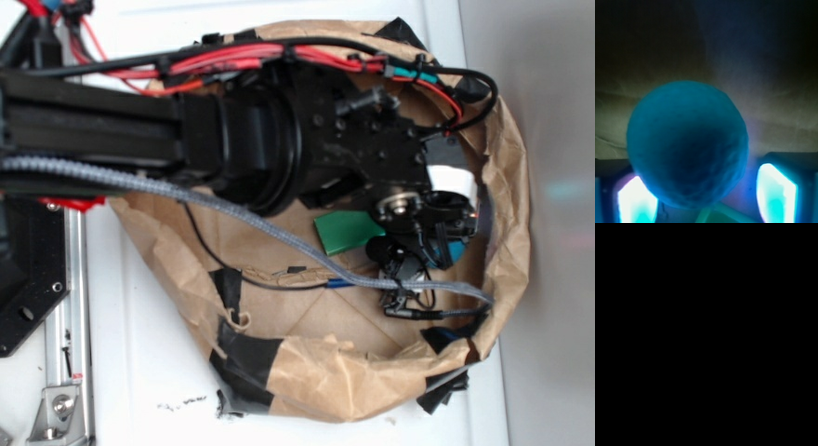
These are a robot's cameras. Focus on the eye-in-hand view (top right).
### What depth would a depth sensor at the camera report for the spot at (613, 19)? Give it in centimetres. Leave out the unit.
7.5

### Estimate depth: the spot at (606, 22). Give it in centimetres. Leave out the unit.
7.5

### Has the spot at (600, 77) got more than 3.2 cm of space between it and the camera? Reply YES or NO.
YES

